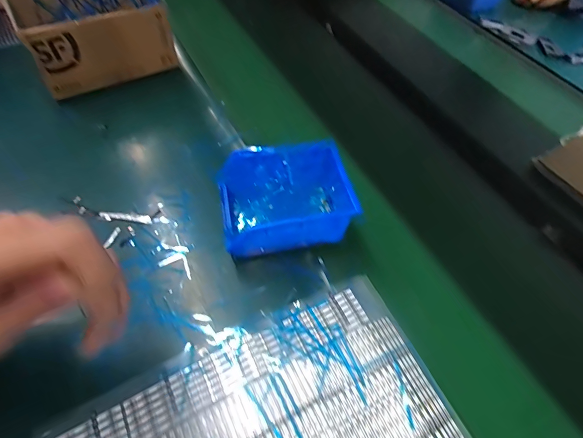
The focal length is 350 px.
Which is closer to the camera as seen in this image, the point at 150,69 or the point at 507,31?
the point at 150,69

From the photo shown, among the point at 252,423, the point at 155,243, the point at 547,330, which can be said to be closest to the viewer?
the point at 252,423

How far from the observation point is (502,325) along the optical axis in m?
0.50

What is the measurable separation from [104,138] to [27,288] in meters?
0.73

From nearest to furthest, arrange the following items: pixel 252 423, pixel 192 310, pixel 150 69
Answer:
pixel 252 423 < pixel 192 310 < pixel 150 69

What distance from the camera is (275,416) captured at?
12.23 inches

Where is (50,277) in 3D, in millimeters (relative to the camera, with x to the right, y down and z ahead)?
(-115, 27, 170)

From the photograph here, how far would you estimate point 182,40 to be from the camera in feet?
3.22

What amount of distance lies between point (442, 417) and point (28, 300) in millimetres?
330

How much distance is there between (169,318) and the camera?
0.36 m

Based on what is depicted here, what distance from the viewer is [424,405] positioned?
0.32 metres

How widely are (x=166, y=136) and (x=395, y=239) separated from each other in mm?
587

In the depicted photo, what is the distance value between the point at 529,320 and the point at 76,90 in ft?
2.40

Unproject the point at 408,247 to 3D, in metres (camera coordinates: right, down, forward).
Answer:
(0.186, 0.045, 0.561)

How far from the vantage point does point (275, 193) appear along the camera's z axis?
0.42 meters

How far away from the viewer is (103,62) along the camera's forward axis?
1.723 ft

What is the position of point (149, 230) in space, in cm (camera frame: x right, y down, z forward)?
(-16.7, 1.4, 41.8)

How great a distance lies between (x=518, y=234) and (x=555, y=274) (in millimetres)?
67

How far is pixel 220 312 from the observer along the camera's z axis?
36.0 cm

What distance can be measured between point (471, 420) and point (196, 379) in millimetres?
391

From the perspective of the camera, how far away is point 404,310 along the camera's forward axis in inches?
21.96

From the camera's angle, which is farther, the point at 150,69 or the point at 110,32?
the point at 150,69

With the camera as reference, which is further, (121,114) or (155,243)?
(121,114)
